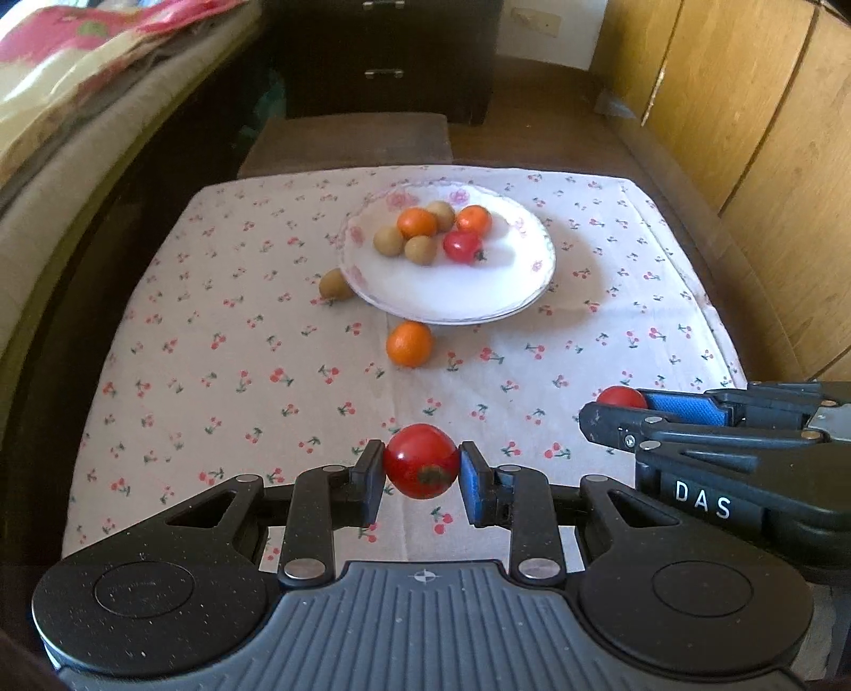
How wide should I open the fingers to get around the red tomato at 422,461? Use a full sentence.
To grasp the red tomato at 422,461, the gripper must open about 0.028 m.

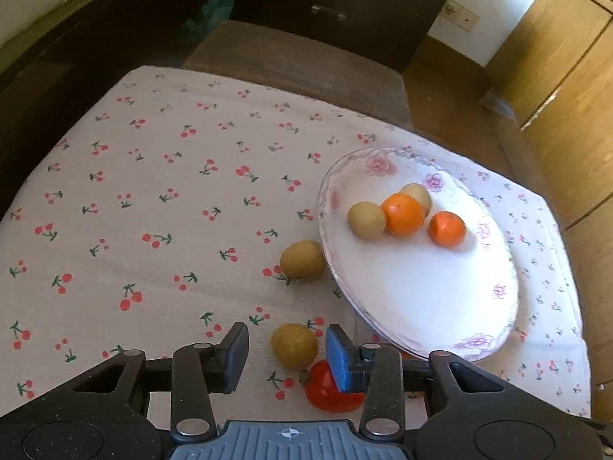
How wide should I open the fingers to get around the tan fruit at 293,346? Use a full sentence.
To grasp the tan fruit at 293,346, the gripper must open about 0.027 m.

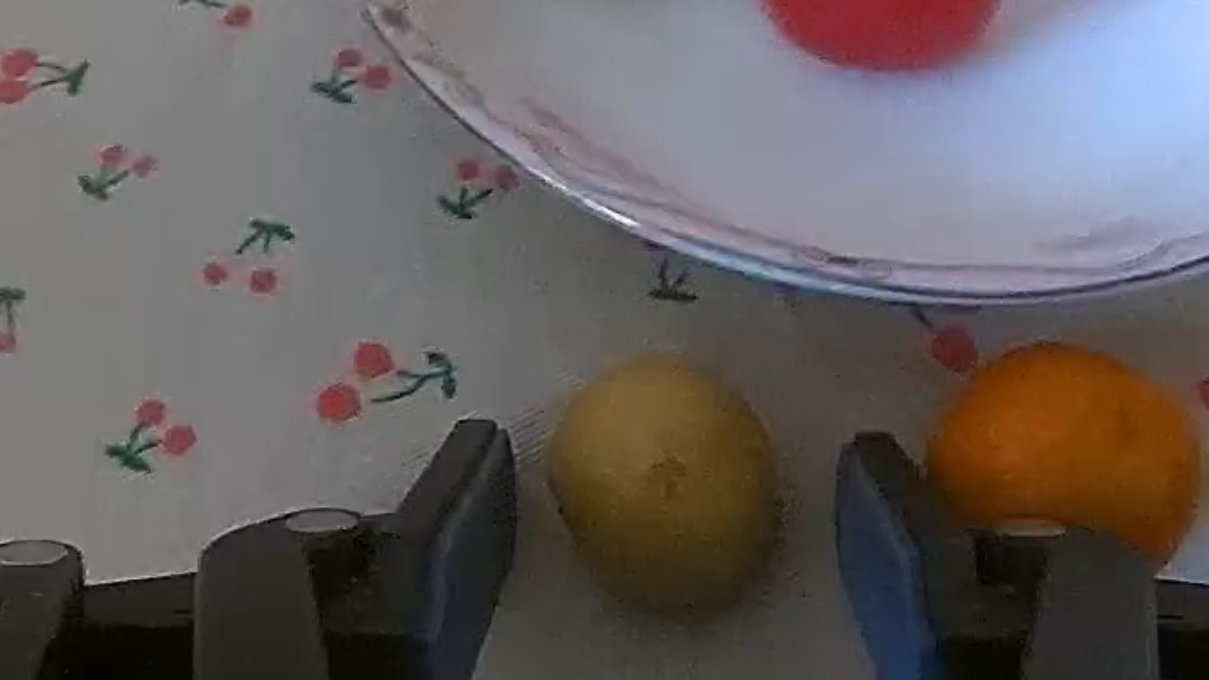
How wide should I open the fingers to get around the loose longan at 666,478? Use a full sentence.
To grasp the loose longan at 666,478, the gripper must open about 0.026 m.

